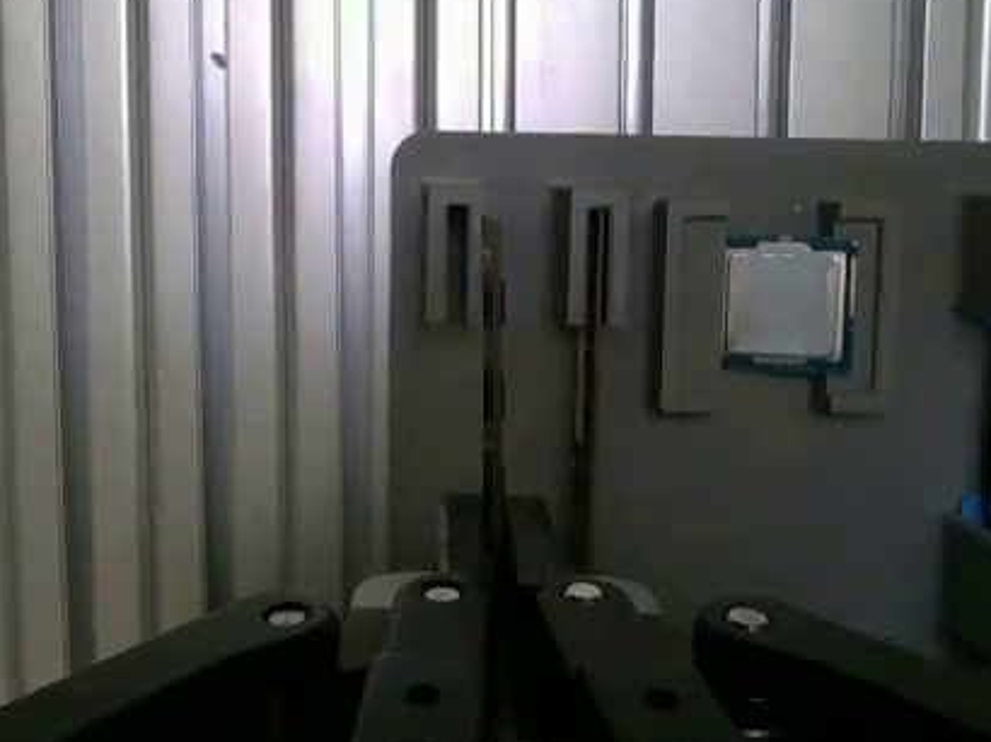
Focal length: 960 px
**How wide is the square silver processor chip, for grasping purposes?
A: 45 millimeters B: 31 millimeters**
B

